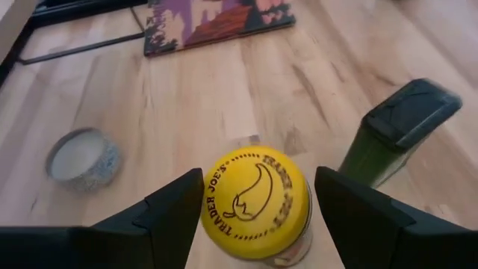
Exercise: find the lateral displacement from the fingertips to the yellow-lidded jar. (Unit: cm) Use a full sentence.
Centering the tool tip on the yellow-lidded jar calls for a sideways translation of 0.4 cm to the left.
What's the depth to the yellow-lidded jar? (Unit: cm) Use a full sentence.
From where the picture was taken, the yellow-lidded jar is about 9.7 cm away.
